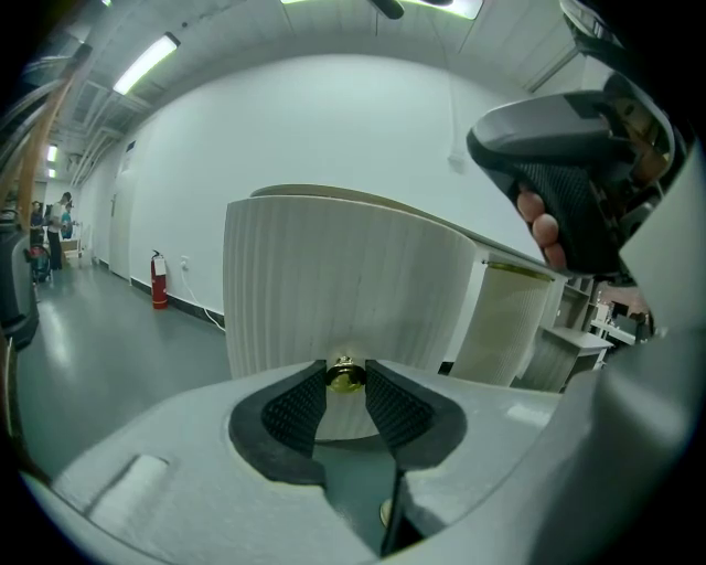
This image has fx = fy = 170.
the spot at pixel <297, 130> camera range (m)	0.788
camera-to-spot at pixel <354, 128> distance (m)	0.770
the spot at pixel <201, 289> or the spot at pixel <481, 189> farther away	spot at pixel <201, 289>
